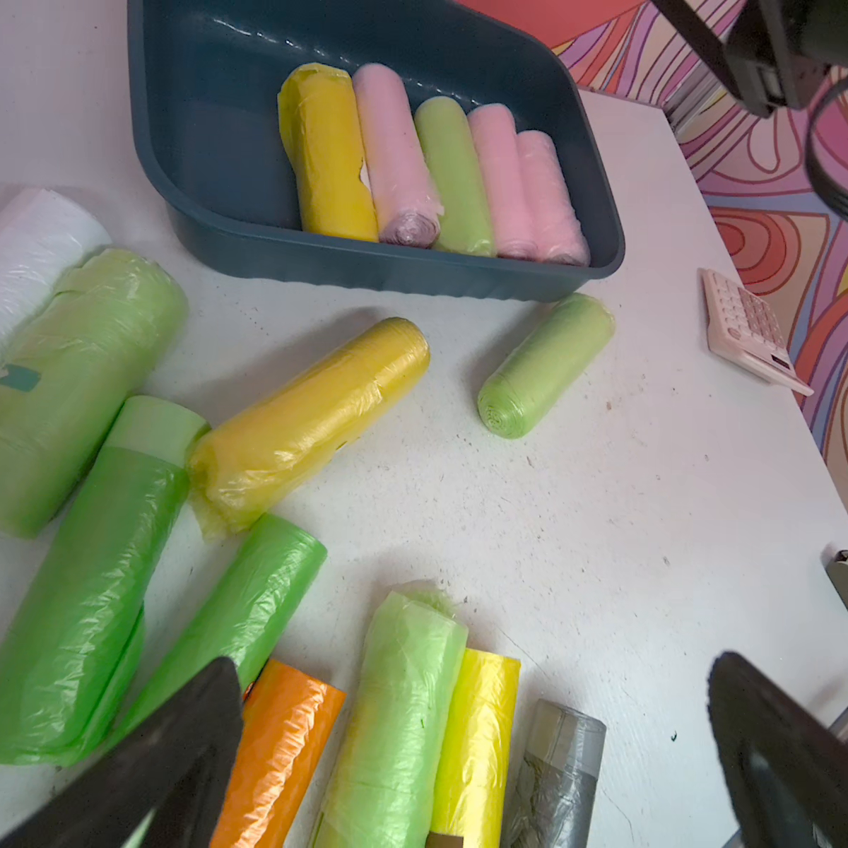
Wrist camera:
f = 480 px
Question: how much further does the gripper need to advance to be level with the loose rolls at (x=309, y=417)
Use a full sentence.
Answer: In the pointing direction, the distance still to close between the jaws and the loose rolls at (x=309, y=417) is 17.1 centimetres.

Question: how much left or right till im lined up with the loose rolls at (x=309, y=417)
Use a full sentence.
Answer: The horizontal offset in the image from the tool tip to the loose rolls at (x=309, y=417) is 8.8 centimetres left.

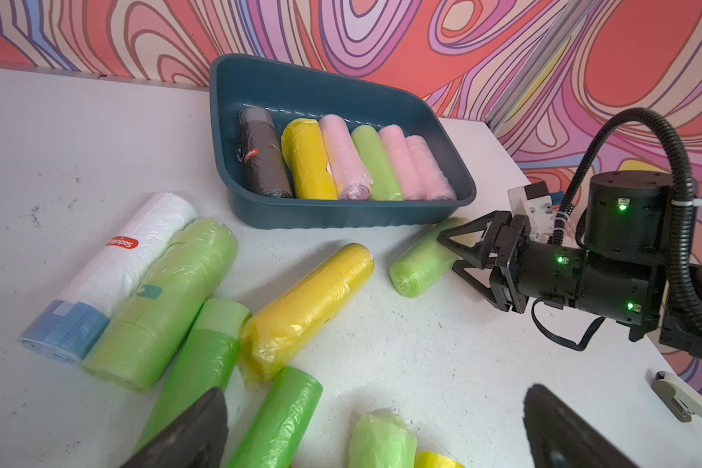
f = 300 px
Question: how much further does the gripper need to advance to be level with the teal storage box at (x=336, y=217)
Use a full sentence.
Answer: In the pointing direction, the distance still to close between the jaws and the teal storage box at (x=336, y=217) is 26.1 centimetres.

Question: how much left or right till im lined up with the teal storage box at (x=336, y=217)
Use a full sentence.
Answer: The horizontal offset in the image from the tool tip to the teal storage box at (x=336, y=217) is 4.2 centimetres left.

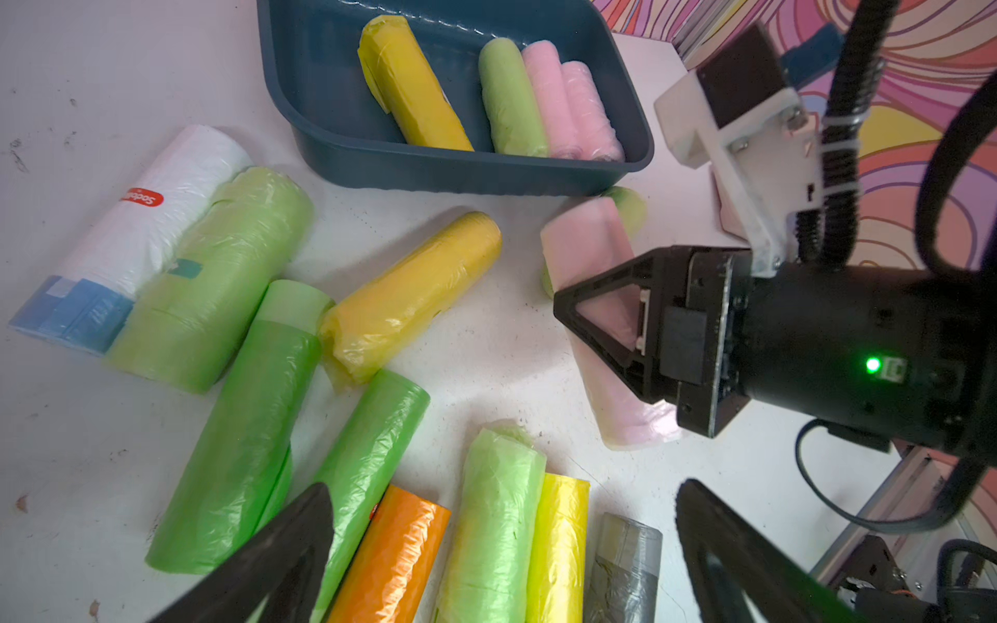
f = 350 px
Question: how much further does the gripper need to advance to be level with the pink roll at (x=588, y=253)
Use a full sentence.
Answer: In the pointing direction, the distance still to close between the jaws and the pink roll at (x=588, y=253) is 13.0 centimetres.

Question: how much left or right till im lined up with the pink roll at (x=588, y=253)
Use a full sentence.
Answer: The horizontal offset in the image from the tool tip to the pink roll at (x=588, y=253) is 5.0 centimetres right.

